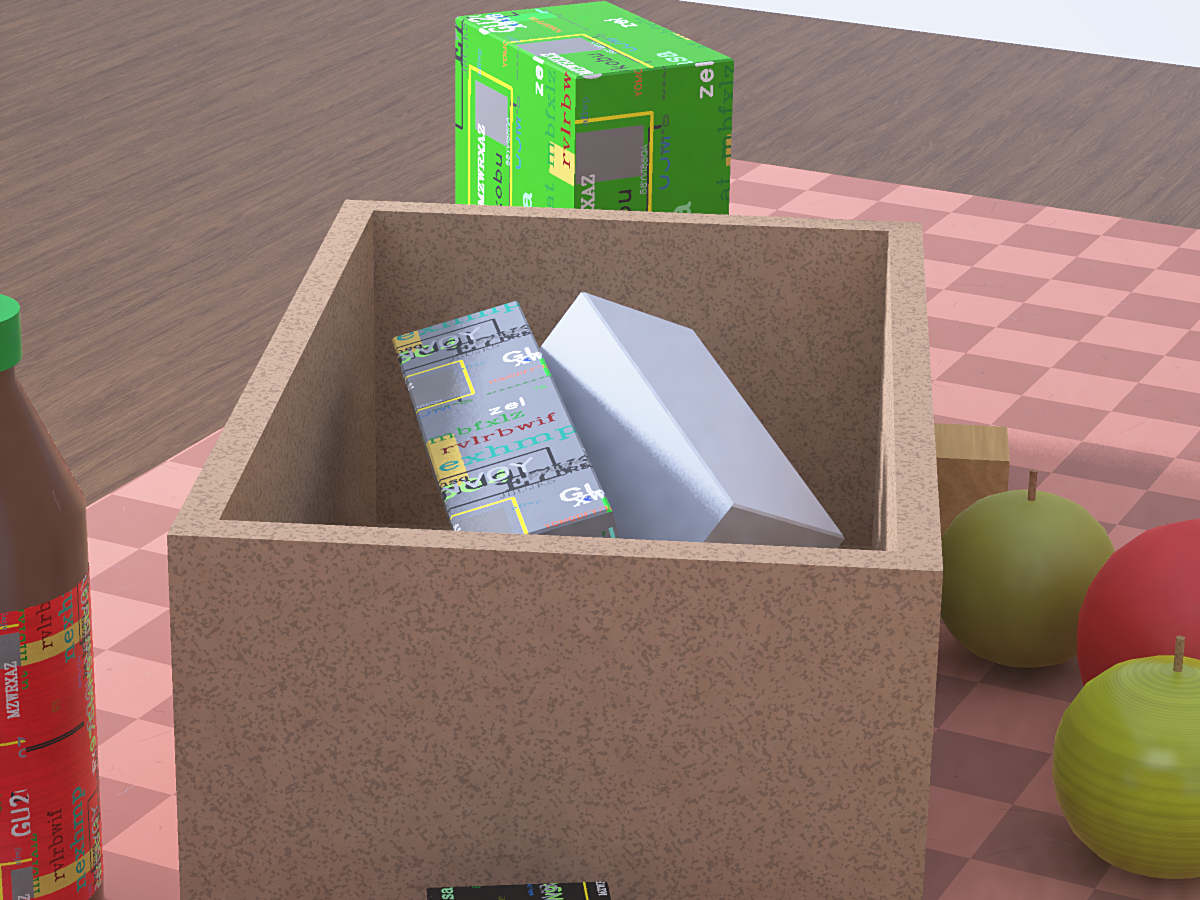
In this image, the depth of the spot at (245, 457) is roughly 85.5 cm.
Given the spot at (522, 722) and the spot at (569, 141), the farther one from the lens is the spot at (569, 141).
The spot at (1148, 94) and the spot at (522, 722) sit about 456.1 cm from each other.
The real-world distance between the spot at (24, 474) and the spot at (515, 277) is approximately 31.7 cm.
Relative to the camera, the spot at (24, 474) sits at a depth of 78.8 cm.
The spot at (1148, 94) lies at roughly 522.7 cm from the camera.
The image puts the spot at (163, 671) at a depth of 100.4 cm.
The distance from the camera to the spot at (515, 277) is 107.5 cm.
